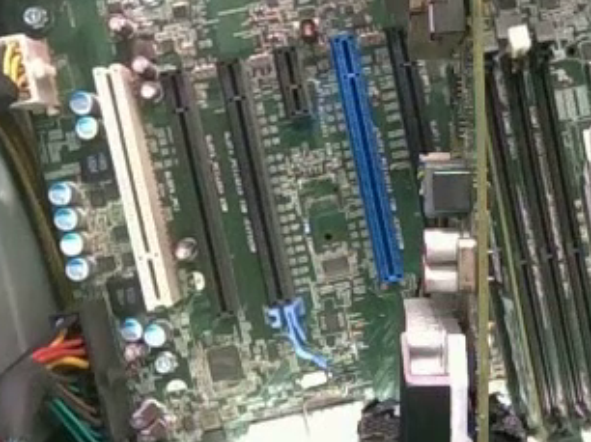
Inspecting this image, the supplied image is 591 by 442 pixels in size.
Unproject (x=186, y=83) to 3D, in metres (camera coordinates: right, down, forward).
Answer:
(-0.038, -0.049, 0.276)

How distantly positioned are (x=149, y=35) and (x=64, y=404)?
13.0 centimetres

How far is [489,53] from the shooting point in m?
0.257

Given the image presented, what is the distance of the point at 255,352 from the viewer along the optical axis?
288mm

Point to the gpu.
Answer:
[443, 315]

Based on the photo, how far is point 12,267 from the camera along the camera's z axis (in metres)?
0.268

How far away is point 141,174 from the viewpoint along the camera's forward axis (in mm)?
273

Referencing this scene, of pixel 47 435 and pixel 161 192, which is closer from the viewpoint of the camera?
pixel 47 435

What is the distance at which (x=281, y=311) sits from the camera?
0.901 feet

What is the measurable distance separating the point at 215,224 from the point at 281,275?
2.9 cm

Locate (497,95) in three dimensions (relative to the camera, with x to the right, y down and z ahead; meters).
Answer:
(0.074, -0.046, 0.272)

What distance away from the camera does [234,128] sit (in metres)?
0.273

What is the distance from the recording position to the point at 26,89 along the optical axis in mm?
263

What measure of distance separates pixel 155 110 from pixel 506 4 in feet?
0.441

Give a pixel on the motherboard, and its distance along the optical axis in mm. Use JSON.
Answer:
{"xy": [271, 236], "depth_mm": 276}

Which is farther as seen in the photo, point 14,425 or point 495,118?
point 495,118

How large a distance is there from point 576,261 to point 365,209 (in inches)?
3.20

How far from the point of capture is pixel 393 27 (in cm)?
27.2
